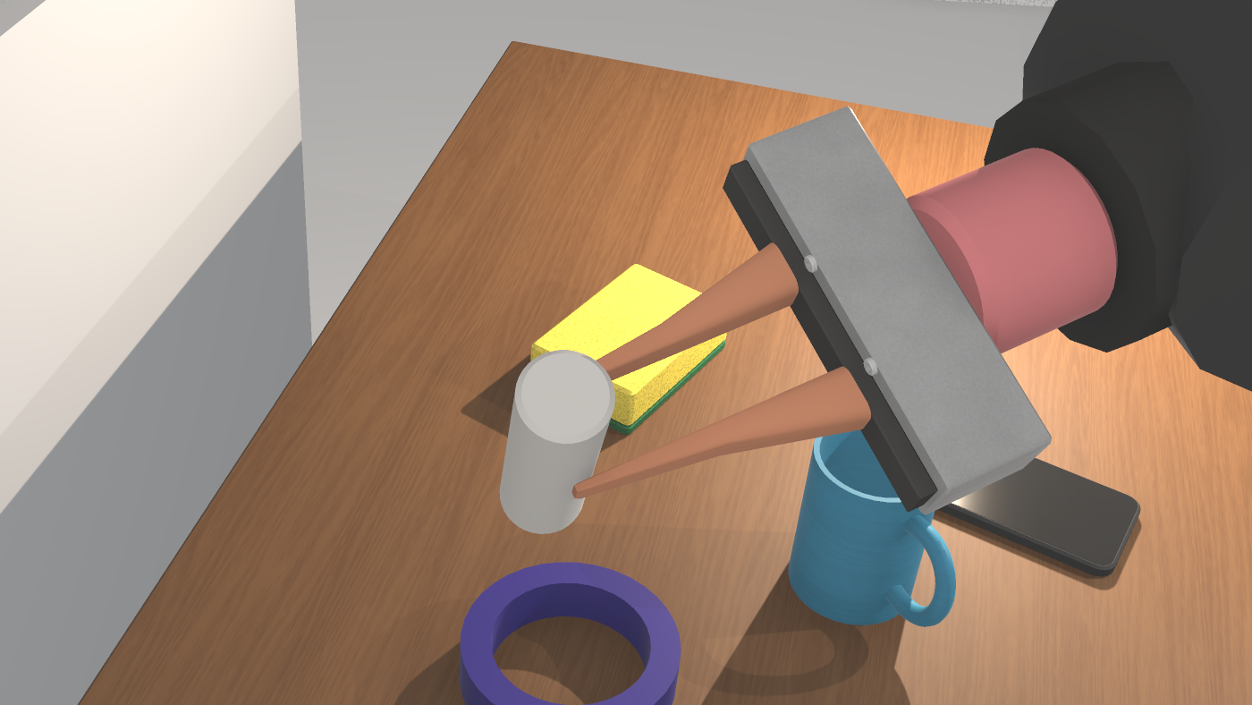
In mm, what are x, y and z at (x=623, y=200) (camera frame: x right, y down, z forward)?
(-2, -106, 1100)

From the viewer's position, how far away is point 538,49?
126.9 cm

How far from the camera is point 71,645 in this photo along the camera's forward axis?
3.759ft

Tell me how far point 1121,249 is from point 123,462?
898 mm

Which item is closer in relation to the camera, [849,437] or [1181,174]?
[1181,174]

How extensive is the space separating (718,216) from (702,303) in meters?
0.666

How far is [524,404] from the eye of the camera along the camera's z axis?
0.380 m

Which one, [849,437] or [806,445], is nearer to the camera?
[849,437]

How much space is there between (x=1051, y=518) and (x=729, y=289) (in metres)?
0.486

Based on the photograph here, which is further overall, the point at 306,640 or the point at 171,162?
the point at 171,162

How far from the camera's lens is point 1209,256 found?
1.420 ft

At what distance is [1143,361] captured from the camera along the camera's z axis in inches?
39.37

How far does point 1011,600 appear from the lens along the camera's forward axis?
823 mm

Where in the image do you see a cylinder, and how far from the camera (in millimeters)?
(554, 438), 378 millimeters

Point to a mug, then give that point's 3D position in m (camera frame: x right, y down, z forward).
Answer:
(863, 541), at (0.116, 0.092, 0.765)

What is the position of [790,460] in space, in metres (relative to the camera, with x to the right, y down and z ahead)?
(0.094, 0.062, 0.897)

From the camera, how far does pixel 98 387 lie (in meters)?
1.106

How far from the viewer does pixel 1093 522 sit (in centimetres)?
86.4

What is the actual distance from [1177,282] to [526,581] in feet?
1.354
